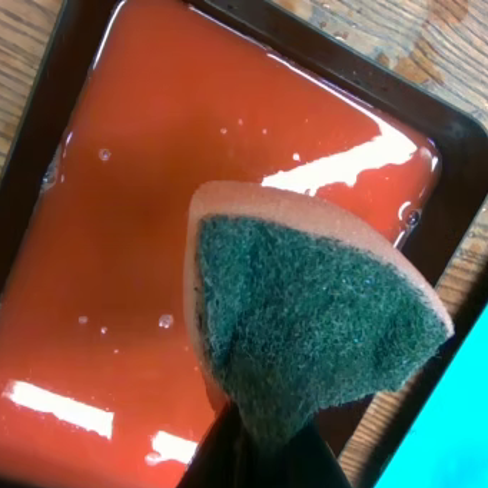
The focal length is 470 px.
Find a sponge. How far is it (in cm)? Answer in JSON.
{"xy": [316, 321], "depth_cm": 8.0}
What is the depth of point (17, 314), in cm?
22.4
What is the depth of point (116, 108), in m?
0.21
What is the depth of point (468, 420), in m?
0.28
